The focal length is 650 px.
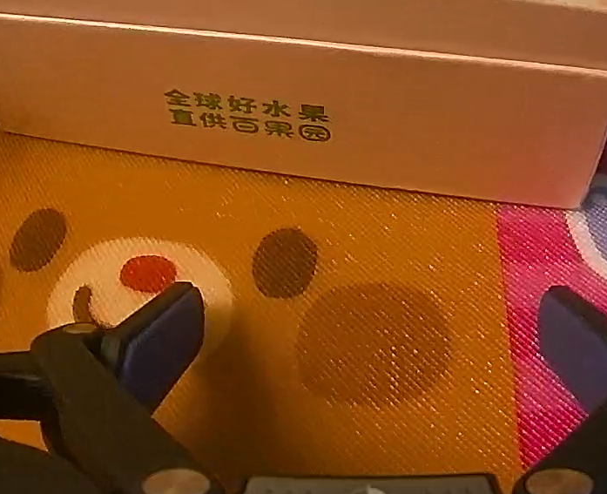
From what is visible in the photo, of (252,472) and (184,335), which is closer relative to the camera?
(184,335)

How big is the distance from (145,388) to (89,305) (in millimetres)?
77

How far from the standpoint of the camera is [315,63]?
16.0cm

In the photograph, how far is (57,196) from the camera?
197 mm

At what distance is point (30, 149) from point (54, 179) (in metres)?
0.019

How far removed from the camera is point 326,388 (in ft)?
0.505

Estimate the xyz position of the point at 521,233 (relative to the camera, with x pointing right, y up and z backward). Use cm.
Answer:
(6.2, 0.3, -17.9)

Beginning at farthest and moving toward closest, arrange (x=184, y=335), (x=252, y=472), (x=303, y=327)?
(x=303, y=327), (x=252, y=472), (x=184, y=335)

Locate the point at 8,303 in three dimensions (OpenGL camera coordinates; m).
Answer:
(-0.084, -0.019, -0.172)

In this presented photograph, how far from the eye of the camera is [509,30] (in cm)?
14.2

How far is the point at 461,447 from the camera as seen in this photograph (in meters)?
0.142

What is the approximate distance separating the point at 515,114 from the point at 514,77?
1.2 cm

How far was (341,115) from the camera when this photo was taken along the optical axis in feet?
0.563

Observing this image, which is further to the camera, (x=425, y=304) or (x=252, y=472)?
(x=425, y=304)

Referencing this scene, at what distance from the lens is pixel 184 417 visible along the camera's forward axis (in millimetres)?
151

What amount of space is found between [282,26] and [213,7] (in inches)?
0.73

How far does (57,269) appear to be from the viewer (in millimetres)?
179

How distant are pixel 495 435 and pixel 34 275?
0.131 metres

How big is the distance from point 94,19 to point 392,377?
12.4 cm

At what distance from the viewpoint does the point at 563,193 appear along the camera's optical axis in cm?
17.7

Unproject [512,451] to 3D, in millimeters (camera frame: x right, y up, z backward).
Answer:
(47, -49, -140)

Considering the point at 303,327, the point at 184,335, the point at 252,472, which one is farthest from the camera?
the point at 303,327
